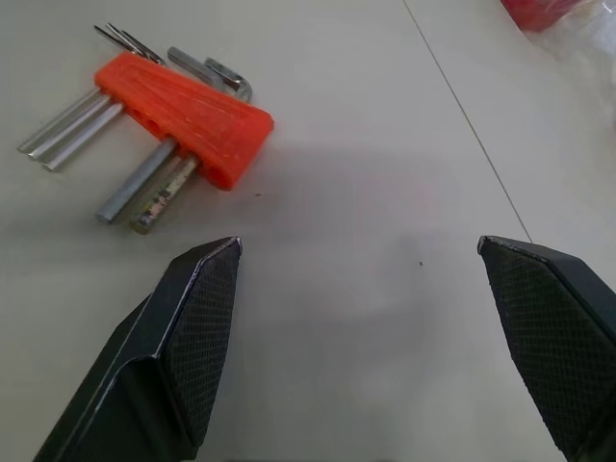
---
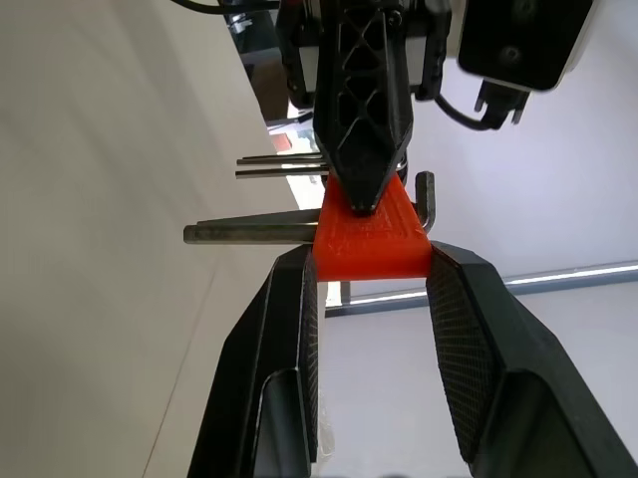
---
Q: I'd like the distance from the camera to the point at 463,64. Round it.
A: Roughly 6 inches from the viewpoint.
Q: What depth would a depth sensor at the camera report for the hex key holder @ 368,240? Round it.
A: The hex key holder @ 368,240 sits about 4 inches away.
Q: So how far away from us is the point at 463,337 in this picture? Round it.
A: Close to 3 inches.
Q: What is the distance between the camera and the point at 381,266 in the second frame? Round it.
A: It's roughly 4 inches from the lens.
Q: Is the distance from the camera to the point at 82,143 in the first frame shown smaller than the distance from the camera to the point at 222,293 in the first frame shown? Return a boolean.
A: False
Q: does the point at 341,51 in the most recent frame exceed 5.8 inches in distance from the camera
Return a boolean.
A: False
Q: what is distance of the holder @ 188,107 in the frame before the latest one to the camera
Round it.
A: 5 inches, roughly.
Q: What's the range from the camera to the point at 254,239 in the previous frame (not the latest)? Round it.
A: Maybe 5 inches.
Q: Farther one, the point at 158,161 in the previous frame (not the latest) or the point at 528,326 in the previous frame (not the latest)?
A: The point at 158,161 in the previous frame (not the latest) is further away.
